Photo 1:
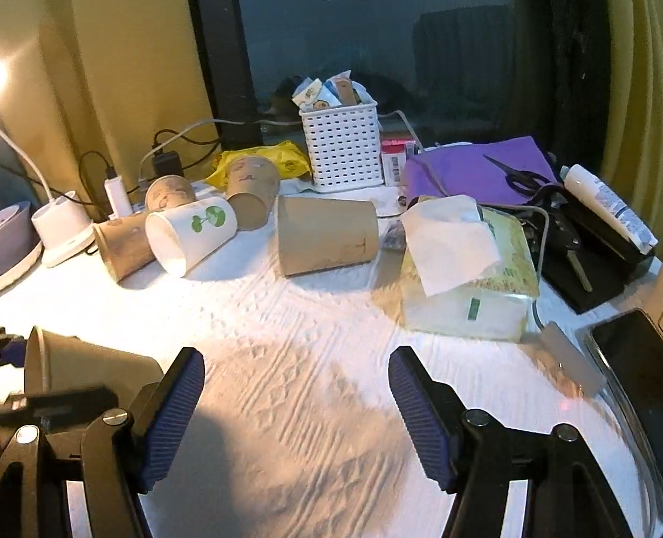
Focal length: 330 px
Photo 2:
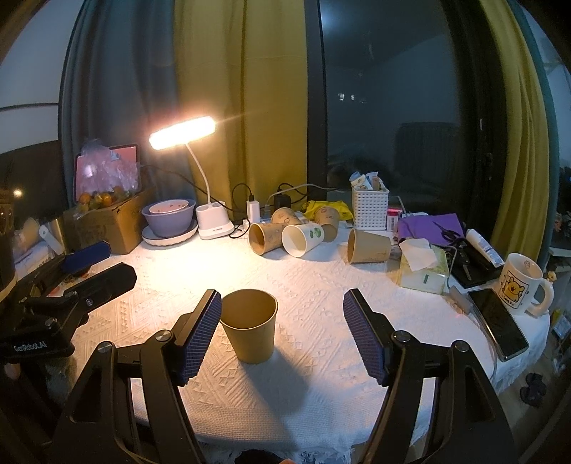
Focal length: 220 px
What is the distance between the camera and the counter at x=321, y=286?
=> 0.390 m.
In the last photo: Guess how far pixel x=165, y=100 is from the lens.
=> 0.479 m.
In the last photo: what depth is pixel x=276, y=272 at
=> 0.441 m.
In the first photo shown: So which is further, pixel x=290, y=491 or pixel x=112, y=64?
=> Pixel x=112, y=64.
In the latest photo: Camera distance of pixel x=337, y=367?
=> 0.230 m.
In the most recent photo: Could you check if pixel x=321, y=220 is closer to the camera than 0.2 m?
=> No.
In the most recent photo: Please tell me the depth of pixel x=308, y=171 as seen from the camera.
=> 0.674 m.
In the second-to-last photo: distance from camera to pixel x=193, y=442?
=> 0.172 m.
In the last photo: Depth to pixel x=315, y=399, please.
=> 0.193 m.
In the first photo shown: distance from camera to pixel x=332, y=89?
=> 0.405 m.
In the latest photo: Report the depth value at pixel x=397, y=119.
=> 0.646 m.
